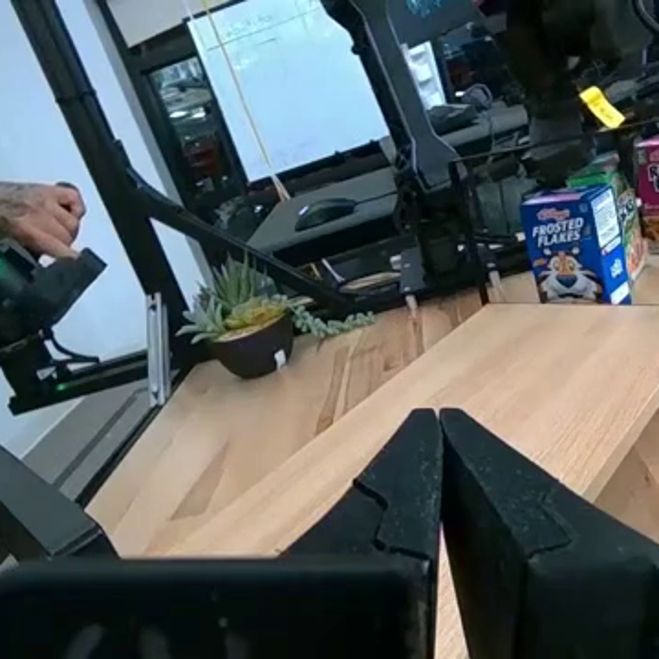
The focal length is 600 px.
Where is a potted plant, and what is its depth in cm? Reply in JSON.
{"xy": [242, 319], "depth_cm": 67.6}
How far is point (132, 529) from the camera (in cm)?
47.1
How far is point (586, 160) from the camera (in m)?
0.543
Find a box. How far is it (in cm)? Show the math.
Pixel: (568, 216)
Endpoints: (530, 257), (622, 242)
Apparent span = sqrt((622 - 530)^2 + (257 - 242)^2) = 93 px
True span: about 8.2 cm
Depth = focal length * true span / apparent span = 600 * 8.2 / 93 = 52.9 cm
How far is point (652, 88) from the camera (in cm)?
51.3
